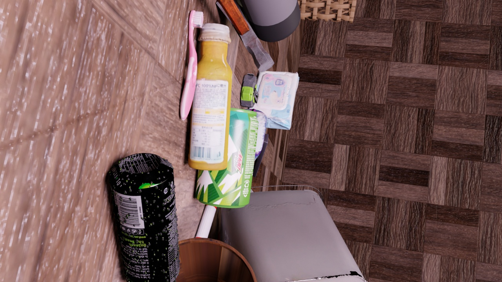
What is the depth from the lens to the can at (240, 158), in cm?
54.9
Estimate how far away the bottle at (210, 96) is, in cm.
47.5
